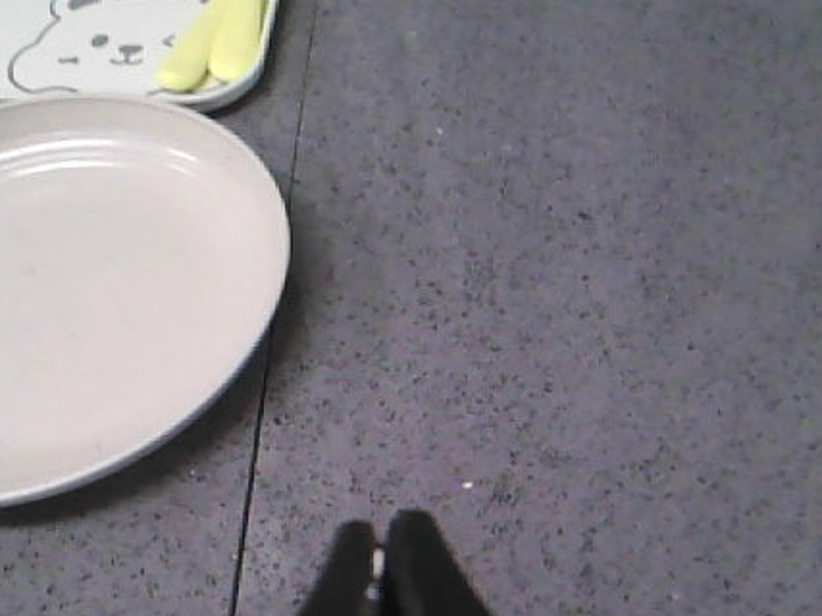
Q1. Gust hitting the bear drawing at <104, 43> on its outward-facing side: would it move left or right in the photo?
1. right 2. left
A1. 1. right

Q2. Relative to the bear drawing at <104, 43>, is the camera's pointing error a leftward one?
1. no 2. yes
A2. 1. no

